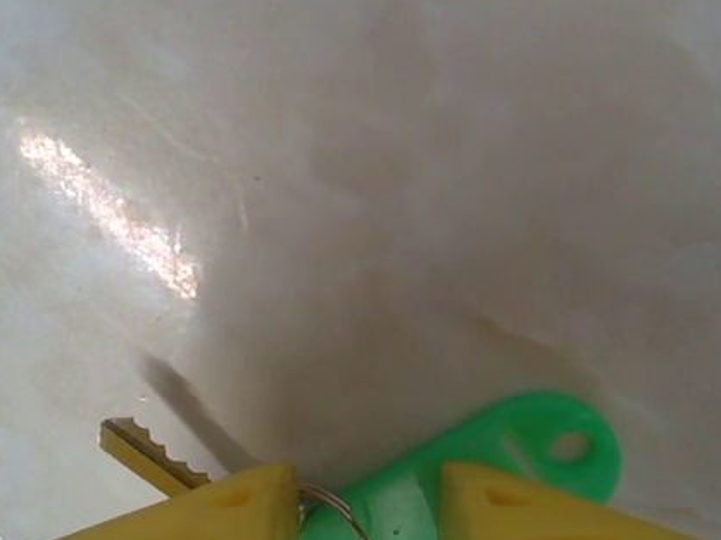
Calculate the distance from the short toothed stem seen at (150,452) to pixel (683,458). 7.3 cm
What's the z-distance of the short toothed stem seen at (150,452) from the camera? 9.6 cm
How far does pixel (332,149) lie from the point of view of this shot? 8.0 cm
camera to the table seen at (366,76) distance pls 7.6 cm
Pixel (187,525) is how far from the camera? 7.4 cm
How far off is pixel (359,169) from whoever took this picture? 8.1 cm
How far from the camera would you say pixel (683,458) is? 9.3 cm
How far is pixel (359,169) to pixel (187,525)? 4.4 cm
